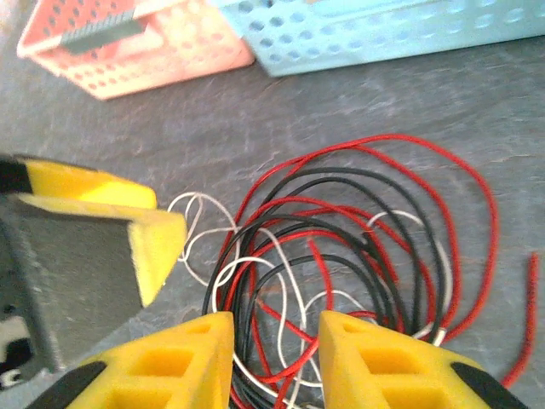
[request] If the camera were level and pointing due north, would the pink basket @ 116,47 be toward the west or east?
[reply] west
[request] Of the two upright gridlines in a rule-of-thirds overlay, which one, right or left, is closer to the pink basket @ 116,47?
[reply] left
